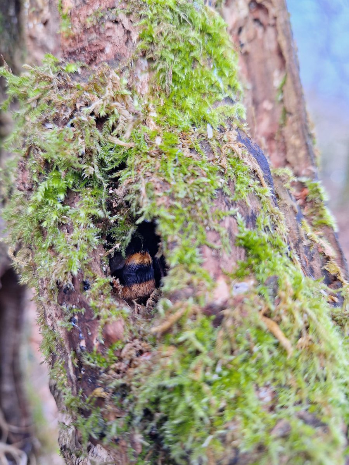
Input: If you measured from the camera, would point [166, 0] or the moss clump near [318, 205] be closer?
Output: point [166, 0]
Input: From the camera, how far is point [256, 244]?
Output: about 7.6 centimeters
Input: Estimate the camera's range to point [140, 44].
Output: about 8.8 centimeters
Input: How far does point [103, 133] lie from the point of view of this shot?
Output: about 8.5 centimeters
Input: Estimate the true distance between point [103, 133] and the moss clump near [318, 205].
Output: about 6.6 centimeters
